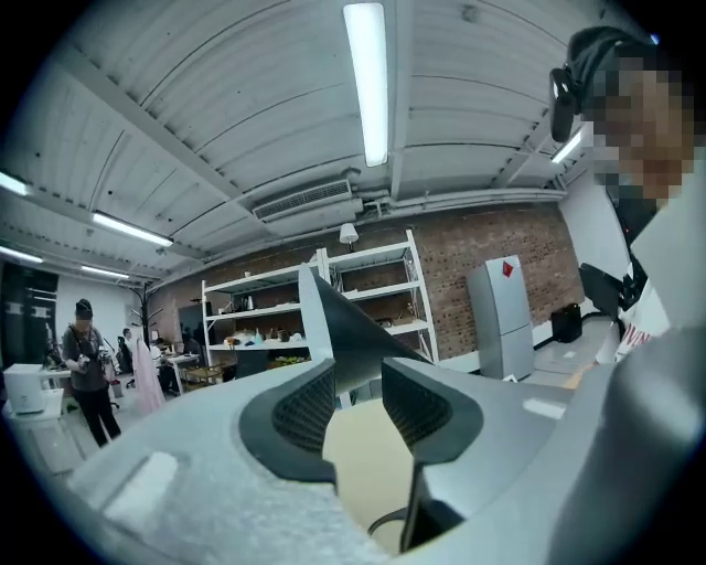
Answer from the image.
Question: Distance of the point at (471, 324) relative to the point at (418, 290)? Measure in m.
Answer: 0.926

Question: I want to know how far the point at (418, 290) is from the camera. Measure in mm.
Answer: 2224

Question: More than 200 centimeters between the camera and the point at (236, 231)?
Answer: Yep.

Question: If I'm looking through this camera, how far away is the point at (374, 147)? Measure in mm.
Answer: 1126

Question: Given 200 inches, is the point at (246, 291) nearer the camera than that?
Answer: Yep.

